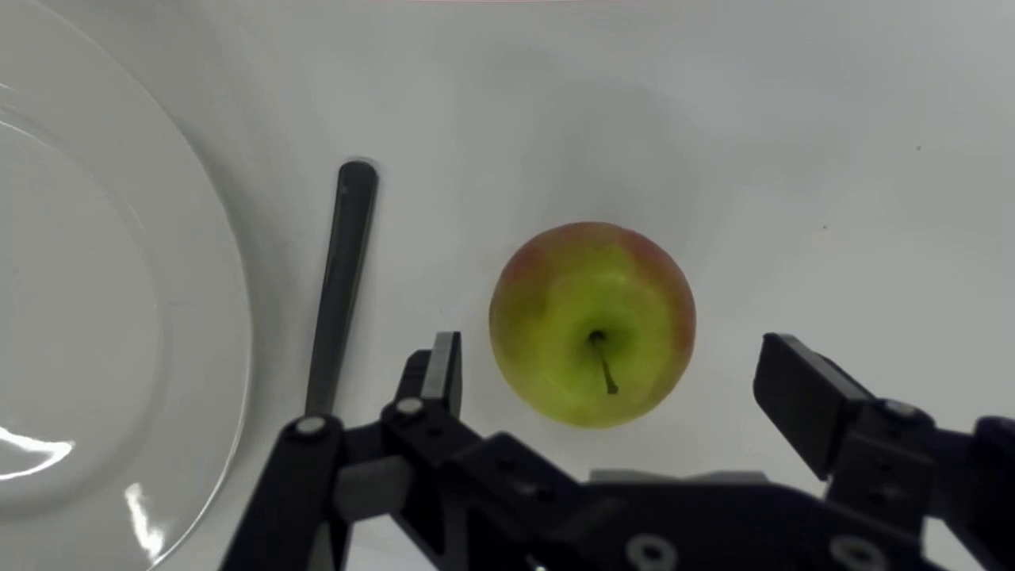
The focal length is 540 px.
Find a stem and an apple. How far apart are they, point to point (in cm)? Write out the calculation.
Stem: pixel (597, 338), depth ≈ 16.2 cm
Apple: pixel (593, 302), depth ≈ 15.8 cm
Gap across the image ≈ 1.1 cm
Depth gap = 16.2 - 15.8 = 0.4 cm
Straight-line distance = sqrt(gap across the image^2 + depth gap^2) = sqrt(1.1^2 + 0.4^2) = 1.2 cm
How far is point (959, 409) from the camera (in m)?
0.221
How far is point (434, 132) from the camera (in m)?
0.210
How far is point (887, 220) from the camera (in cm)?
20.9
